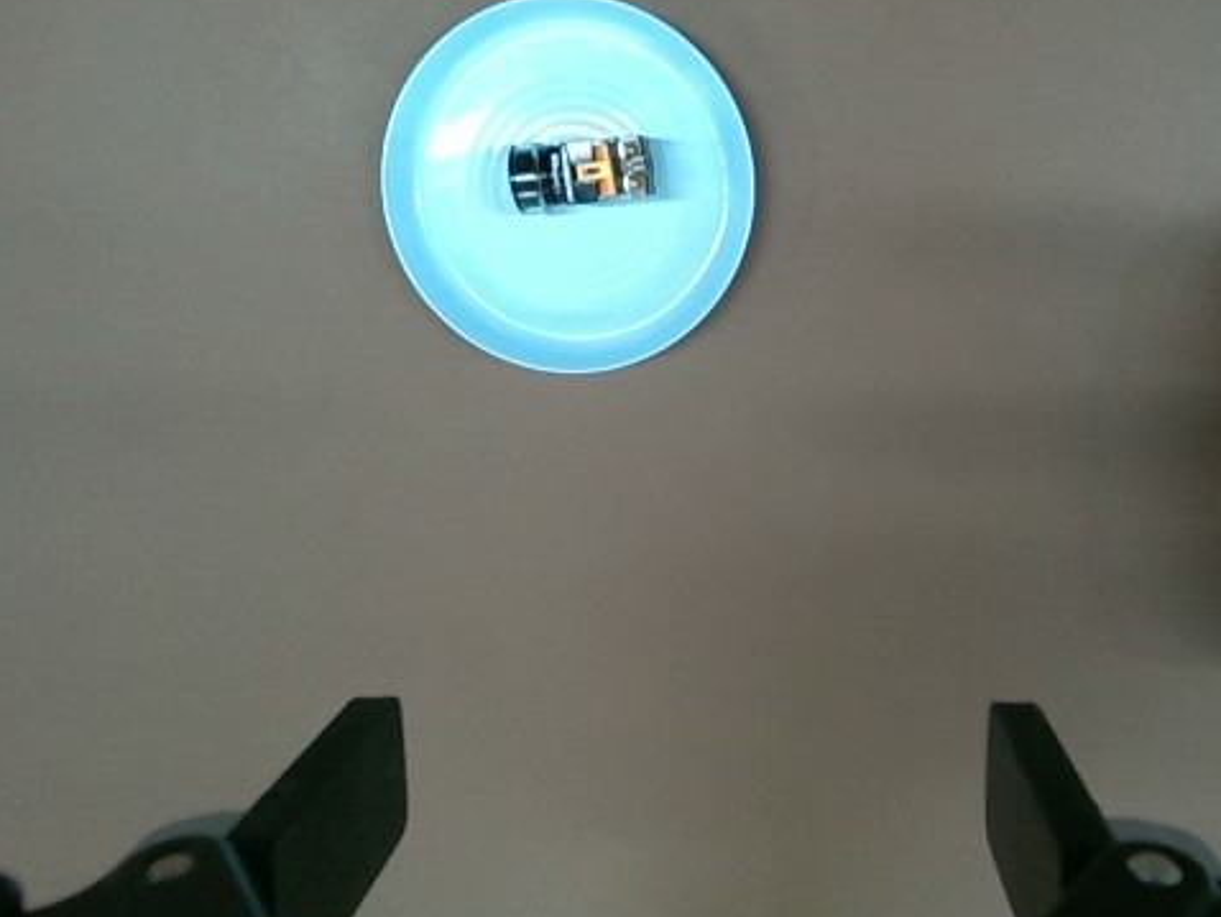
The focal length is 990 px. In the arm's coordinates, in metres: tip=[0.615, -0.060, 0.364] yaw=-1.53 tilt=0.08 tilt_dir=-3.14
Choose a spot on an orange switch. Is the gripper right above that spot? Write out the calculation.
Orange switch: pixel (586, 174)
Where the gripper would land: (741, 381)
Error right in the picture ≈ -0.071 m
Error up in the picture ≈ 0.108 m
Picture right, in the arm's axes = (cos(yaw), sin(yaw)) = (cos(-1.53), sin(-1.53)) = (0.041, -0.999)
Picture up, in the arm's axes = (-sin(yaw), cos(yaw)) = (0.999, 0.041)
Move = error right * picture right + error up * picture up = -0.071 * (0.041, -0.999) + 0.108 * (0.999, 0.041) = (0.105, 0.075) m
Target = tip + move = (0.615, -0.060) + (0.105, 0.075) = (0.720, 0.015) m
Distance to move = sqrt(0.105^2 + 0.075^2) = 0.129 m
Lined up (within 0.02 m)? 0.129 >= 0.02, so no
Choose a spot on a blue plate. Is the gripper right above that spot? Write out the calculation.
Blue plate: pixel (576, 300)
Where the gripper would land: (741, 381)
Error right in the picture ≈ -0.085 m
Error up in the picture ≈ 0.046 m
Picture right, in the arm's axes = (cos(yaw), sin(yaw)) = (cos(-1.53), sin(-1.53)) = (0.041, -0.999)
Picture up, in the arm's axes = (-sin(yaw), cos(yaw)) = (0.999, 0.041)
Move = error right * picture right + error up * picture up = -0.085 * (0.041, -0.999) + 0.046 * (0.999, 0.041) = (0.042, 0.087) m
Target = tip + move = (0.615, -0.060) + (0.042, 0.087) = (0.657, 0.027) m
Distance to move = sqrt(0.042^2 + 0.087^2) = 0.097 m
Lined up (within 0.02 m)? 0.097 >= 0.02, so no
